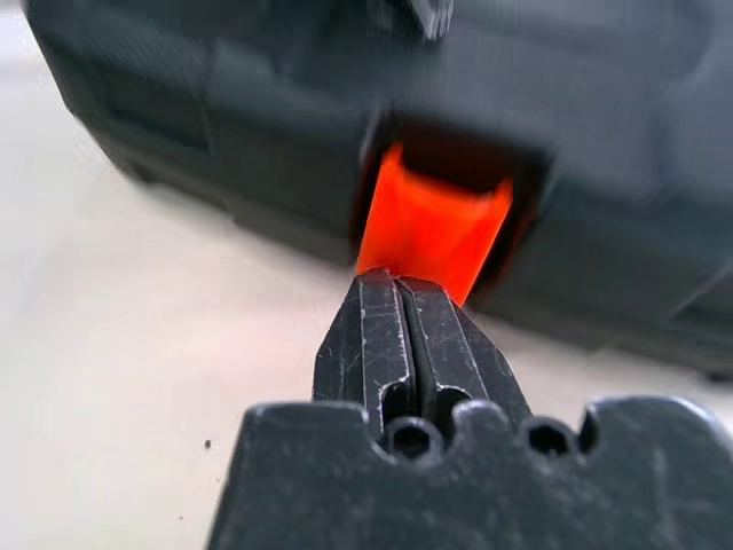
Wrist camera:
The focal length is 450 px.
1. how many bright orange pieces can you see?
just one
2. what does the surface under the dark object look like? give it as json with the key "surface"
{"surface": "plain, pale off-white"}
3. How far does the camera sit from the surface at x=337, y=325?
7.7 centimetres
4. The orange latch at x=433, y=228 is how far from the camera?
8.7 centimetres
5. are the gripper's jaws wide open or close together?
close together
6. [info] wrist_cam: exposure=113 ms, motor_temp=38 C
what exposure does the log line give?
113 ms
